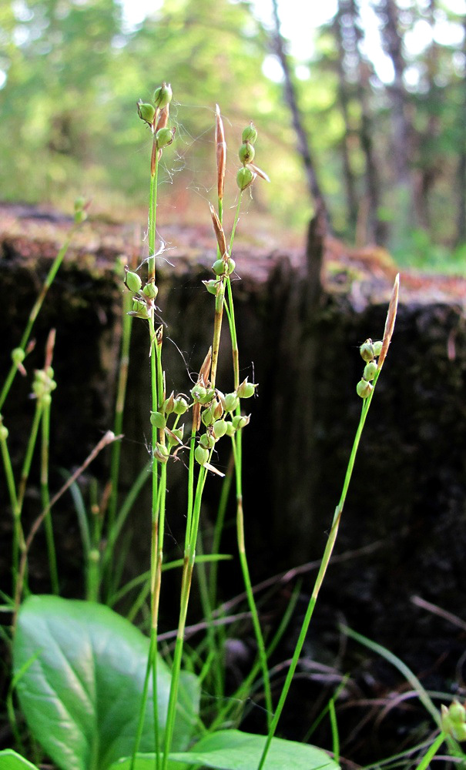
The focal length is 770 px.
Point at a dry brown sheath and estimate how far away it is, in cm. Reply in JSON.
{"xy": [220, 152], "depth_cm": 11.7}
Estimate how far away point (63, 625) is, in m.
0.188
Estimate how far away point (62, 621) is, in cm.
18.9
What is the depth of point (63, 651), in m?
0.183
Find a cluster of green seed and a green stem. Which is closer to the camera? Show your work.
Cluster of green seed: at (209, 419), depth ≈ 12.4 cm
Green stem: at (246, 576), depth ≈ 15.5 cm
Depths: 12.4 < 15.5
Closer to the camera: cluster of green seed
